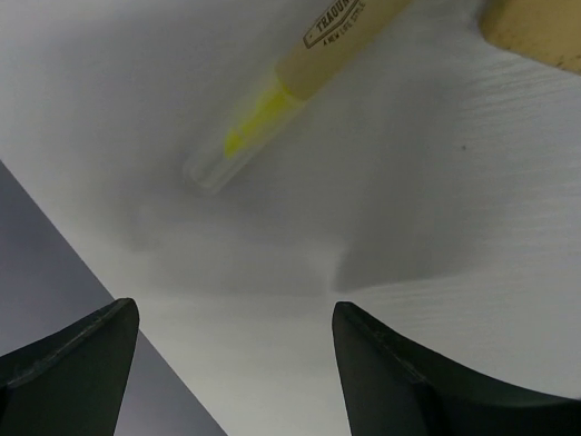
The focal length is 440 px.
Operator: How far is the yellow-tipped highlighter located at (278, 85) laterally from where the fingertips are?
Robot: 1.2 cm right.
Operator: How far is the tan block located at (545, 23) laterally from where the fingertips are?
Robot: 5.9 cm right.
Operator: If we only count the gripper's forward direction, how far is the yellow-tipped highlighter located at (278, 85) from the fingertips?
Robot: Approximately 1.6 cm.
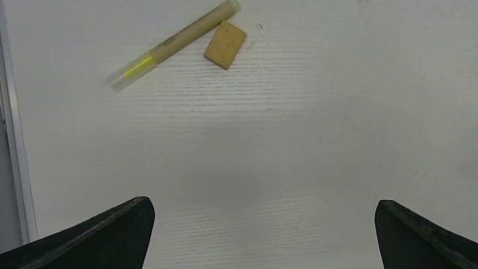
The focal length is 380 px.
Operator: How far is the small tan block laterally from where the fingertips are?
Robot: 3.7 cm left.
Operator: How far is the yellow bar laterally from where the fingertips are?
Robot: 7.7 cm left.
Operator: If we only count the gripper's forward direction, how far is the small tan block from the fingertips?
Robot: Approximately 18.0 cm.
